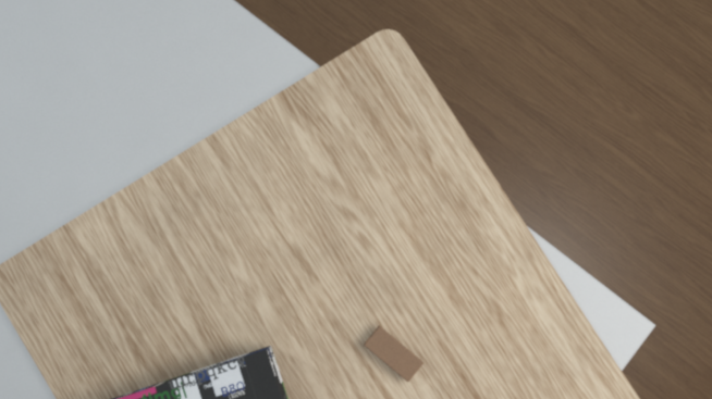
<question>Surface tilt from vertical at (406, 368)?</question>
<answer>90°</answer>
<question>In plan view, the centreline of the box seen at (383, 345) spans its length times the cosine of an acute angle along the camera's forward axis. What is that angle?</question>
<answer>53°</answer>
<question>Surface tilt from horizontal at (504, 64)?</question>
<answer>0°</answer>
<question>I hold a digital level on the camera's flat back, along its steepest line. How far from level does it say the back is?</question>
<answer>7°</answer>
